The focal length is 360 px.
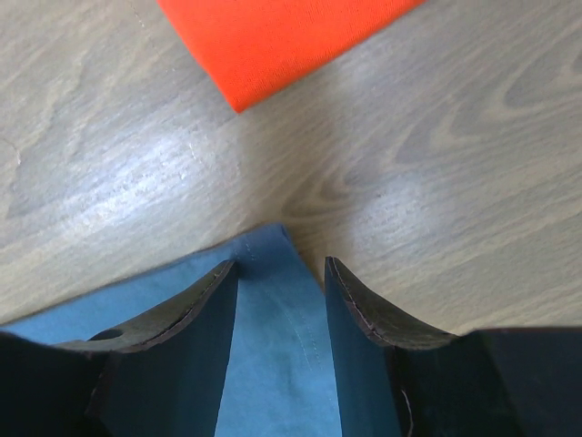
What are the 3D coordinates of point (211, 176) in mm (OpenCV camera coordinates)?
(-33, -18, 146)

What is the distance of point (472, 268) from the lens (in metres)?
0.160

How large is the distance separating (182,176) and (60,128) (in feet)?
0.165

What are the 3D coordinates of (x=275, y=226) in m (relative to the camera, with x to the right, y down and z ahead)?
(-0.007, 0.002, 0.152)

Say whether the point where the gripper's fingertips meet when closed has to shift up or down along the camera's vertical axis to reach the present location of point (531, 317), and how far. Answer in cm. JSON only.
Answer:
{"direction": "down", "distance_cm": 2.6}

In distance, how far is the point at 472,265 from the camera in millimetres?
159

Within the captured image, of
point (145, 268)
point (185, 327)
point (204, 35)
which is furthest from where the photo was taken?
point (145, 268)

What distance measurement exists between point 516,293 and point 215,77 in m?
0.159

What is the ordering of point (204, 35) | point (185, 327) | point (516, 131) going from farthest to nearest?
point (516, 131) → point (204, 35) → point (185, 327)

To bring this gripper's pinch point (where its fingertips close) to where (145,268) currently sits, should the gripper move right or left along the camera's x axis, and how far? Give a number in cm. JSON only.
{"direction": "left", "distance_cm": 6.1}

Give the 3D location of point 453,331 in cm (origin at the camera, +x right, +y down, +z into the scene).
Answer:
(7.7, 5.3, 17.1)

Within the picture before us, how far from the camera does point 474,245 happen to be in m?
0.156

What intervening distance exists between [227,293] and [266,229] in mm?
38

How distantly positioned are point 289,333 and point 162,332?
4.05 inches

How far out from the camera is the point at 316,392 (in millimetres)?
182

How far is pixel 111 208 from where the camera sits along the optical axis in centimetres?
15.1

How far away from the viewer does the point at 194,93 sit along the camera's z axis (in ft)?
0.445

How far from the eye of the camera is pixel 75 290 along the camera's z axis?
16.4cm

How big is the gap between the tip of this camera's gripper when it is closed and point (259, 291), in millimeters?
21

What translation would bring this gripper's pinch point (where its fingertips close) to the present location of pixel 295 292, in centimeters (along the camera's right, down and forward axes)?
(0.6, 1.3, 1.4)

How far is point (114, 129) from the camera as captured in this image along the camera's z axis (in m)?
0.140

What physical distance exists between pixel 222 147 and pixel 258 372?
0.111 metres

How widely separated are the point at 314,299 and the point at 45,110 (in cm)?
13.5

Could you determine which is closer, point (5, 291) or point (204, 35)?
point (204, 35)

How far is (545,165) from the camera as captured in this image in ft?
0.472

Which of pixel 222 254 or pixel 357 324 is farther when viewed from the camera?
pixel 222 254

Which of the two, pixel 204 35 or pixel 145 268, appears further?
pixel 145 268
